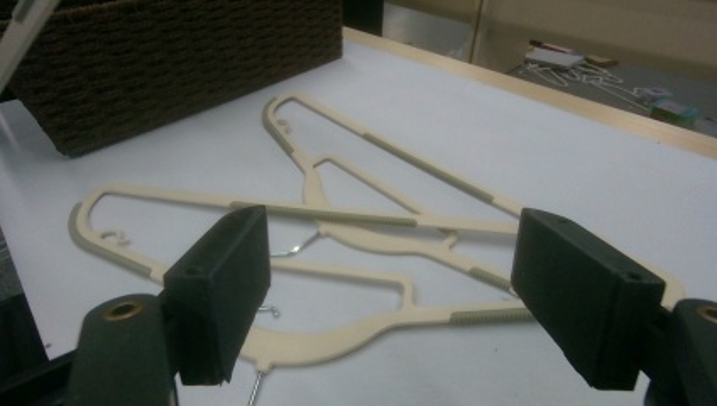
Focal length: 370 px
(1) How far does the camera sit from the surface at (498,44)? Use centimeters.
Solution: Approx. 190.3 centimeters
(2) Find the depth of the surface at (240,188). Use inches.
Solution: Approx. 12.9 inches
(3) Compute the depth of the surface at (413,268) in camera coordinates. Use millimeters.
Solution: Approx. 258 millimeters
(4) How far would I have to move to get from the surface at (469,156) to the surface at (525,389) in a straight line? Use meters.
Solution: Approx. 0.220 meters
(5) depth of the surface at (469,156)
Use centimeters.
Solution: Approx. 35.8 centimeters
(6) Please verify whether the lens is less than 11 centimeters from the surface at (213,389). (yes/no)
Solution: No
